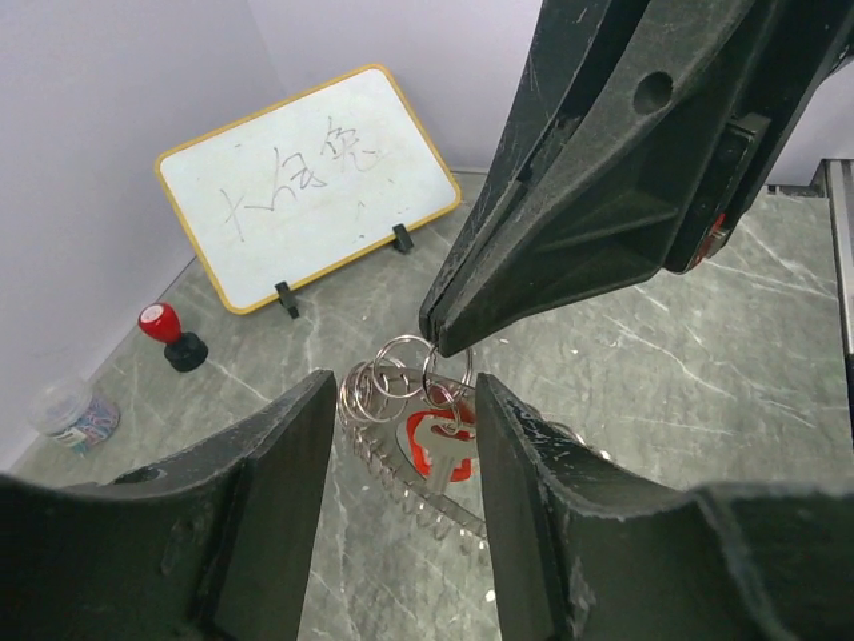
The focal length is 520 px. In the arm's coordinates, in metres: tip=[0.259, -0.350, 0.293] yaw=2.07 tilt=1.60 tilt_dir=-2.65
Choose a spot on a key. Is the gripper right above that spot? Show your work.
Key: at (446, 448)
Spot straight below the gripper: (435, 406)
Error right in the picture ~ 0.000 m
Error up in the picture ~ -0.004 m
Picture right, in the arm's axes = (cos(yaw), sin(yaw)) = (cos(2.07), sin(2.07)) = (-0.479, 0.878)
Picture up, in the arm's axes = (-sin(yaw), cos(yaw)) = (-0.878, -0.479)
Move = error right * picture right + error up * picture up = 0.000 * (-0.479, 0.878) + (-0.004) * (-0.878, -0.479) = (0.004, 0.002) m
Target = tip + move = (0.259, -0.350) + (0.004, 0.002) = (0.263, -0.348) m
Distance to move = sqrt(0.004**2 + 0.002**2) = 0.004 m
Lined up (within 0.02 m)? 0.004 < 0.02, so yes
